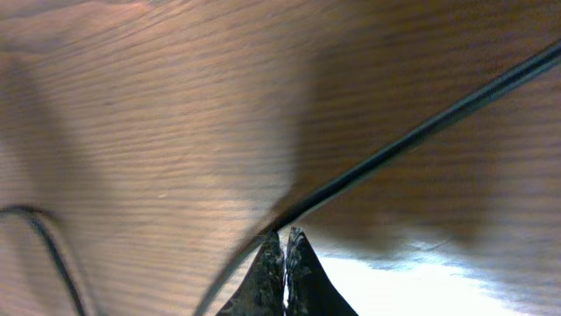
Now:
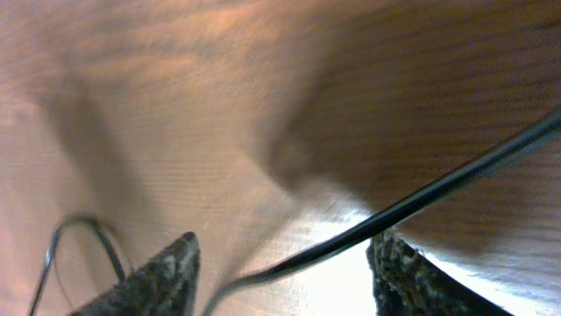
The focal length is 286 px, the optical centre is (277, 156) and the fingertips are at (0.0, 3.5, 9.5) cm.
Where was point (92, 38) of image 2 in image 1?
out of view
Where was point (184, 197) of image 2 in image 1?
[137, 164]
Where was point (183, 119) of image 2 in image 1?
[135, 72]
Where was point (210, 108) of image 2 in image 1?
[165, 57]
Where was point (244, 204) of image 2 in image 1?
[206, 163]
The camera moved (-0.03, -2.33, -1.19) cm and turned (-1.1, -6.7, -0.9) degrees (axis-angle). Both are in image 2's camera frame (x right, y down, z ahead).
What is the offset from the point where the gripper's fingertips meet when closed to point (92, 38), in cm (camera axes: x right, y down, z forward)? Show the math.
Match in image 1: out of view, so can't triangulate
Depth by eye: about 18.0 cm
Right of the camera: about -11.9 cm
Down from the camera: about -7.6 cm
From the fingertips = (right, down, depth) - fingertips = (-11.9, -7.6, 18.0) - (0.0, 3.5, 9.5) = (-11.9, -11.1, 8.5) cm
Between the fingers? no
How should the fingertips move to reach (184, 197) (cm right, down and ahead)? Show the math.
Match in image 1: (137, 164)
Lens distortion: small
Without the rotation = (137, 164) rotated by (1.1, 6.7, 0.9) degrees = (176, 156)
Disparity in y = 156 - 197 = -41 px
Pixels from centre = 156 - 156 = 0 px
Depth = (focal length * move down - pixels from centre * move ahead) / disparity = (286 * (-2.33) - 0 * (-1.19)) / (-41) = (-666.38 - 0) / (-41) = -666.38 / (-41) = 16.3 cm
Right of the camera = (x - centre x) * depth / focal length = (184 - 277) * 16.3 / 286 = -5.3 cm
Down from the camera = (y - centre y) * depth / focal length = (197 - 156) * 16.3 / 286 = 2.3 cm
From the fingertips = (right, down, depth) - fingertips = (-5.3, 2.3, 16.3) - (0.0, 3.5, 9.5) = (-5.3, -1.2, 6.8) cm
Between the fingers? no
